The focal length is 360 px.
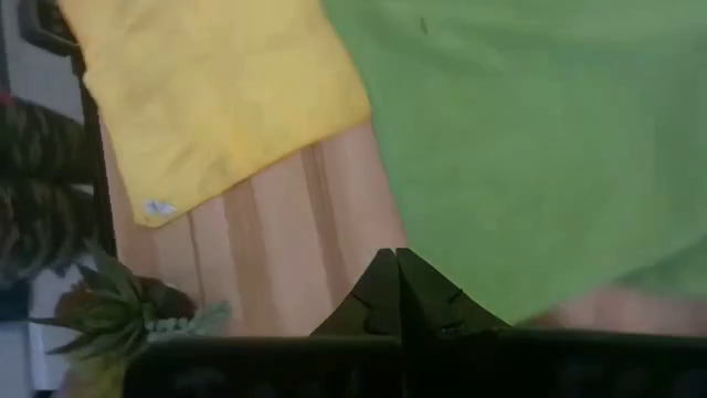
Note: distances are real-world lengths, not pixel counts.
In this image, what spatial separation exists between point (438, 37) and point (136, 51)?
1.050ft

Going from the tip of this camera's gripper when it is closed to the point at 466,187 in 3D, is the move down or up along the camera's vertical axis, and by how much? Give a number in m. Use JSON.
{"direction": "up", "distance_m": 0.030}

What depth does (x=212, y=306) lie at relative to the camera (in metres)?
0.346

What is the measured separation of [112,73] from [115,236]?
180 mm

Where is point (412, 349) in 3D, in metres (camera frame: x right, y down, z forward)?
(0.013, 0.033, 0.079)

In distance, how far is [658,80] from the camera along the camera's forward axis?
253 mm

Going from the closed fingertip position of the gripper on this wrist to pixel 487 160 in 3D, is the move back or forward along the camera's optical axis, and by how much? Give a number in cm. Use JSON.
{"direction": "forward", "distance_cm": 17.4}

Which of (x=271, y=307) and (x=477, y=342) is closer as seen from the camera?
(x=477, y=342)

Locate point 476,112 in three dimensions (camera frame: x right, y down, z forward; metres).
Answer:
(0.098, -0.072, 0.287)

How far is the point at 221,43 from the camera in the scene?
0.356 metres

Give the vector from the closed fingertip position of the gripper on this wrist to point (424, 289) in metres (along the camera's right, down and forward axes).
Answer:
(0.005, 0.000, -0.032)

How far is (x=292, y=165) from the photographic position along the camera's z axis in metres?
0.330

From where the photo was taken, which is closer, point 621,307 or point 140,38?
point 621,307

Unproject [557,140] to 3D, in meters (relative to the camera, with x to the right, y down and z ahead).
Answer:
(0.153, -0.046, 0.270)

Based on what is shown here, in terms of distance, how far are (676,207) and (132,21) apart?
0.530 m

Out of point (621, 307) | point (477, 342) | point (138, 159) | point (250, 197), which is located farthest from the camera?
point (138, 159)

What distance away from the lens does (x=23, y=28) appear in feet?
1.183

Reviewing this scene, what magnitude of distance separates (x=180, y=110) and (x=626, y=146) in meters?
0.395

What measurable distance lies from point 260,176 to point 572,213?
264mm

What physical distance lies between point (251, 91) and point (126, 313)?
21.7 cm

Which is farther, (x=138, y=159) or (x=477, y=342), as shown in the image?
(x=138, y=159)

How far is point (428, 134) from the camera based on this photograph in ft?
0.973

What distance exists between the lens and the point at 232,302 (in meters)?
0.339

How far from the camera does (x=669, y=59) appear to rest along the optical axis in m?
0.252

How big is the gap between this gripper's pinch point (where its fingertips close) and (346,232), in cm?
20.4

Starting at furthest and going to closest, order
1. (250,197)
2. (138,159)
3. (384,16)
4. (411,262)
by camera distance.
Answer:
(138,159) → (250,197) → (384,16) → (411,262)

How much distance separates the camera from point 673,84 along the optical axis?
0.823 ft
